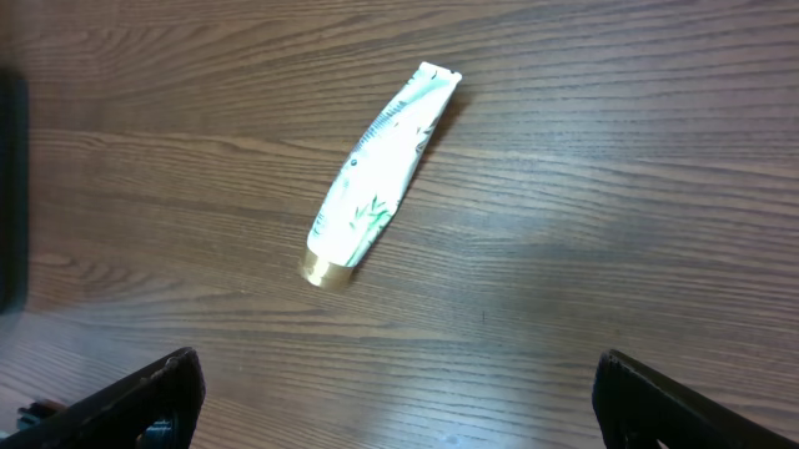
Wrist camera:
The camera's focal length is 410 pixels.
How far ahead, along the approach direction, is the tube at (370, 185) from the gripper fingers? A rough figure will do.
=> 10 inches.
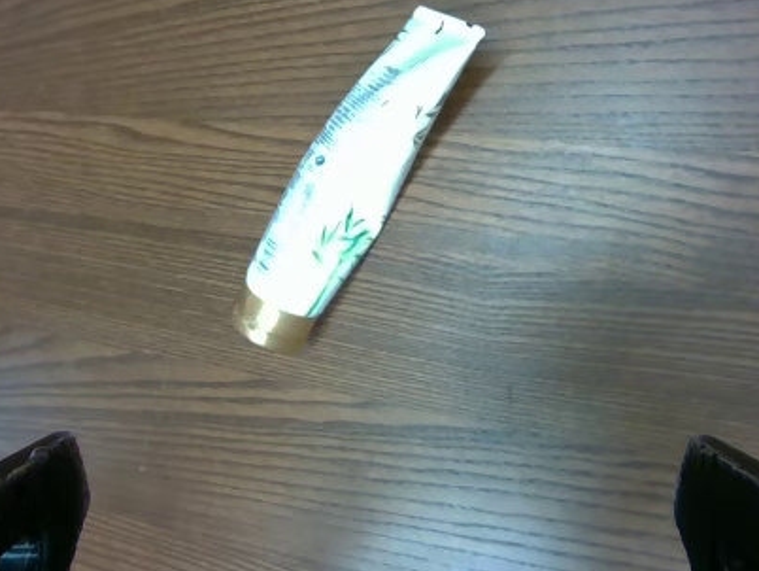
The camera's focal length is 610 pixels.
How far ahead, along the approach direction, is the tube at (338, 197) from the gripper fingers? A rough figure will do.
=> 10 inches.
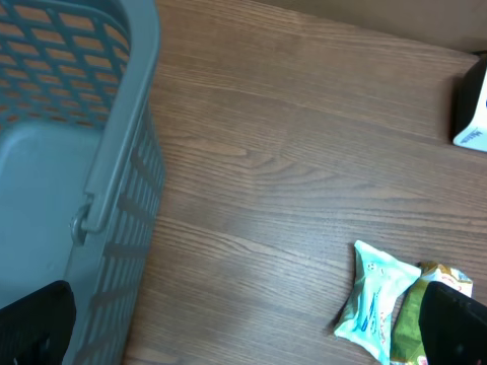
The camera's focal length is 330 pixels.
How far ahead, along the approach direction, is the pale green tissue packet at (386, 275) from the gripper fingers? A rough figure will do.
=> 10 inches.
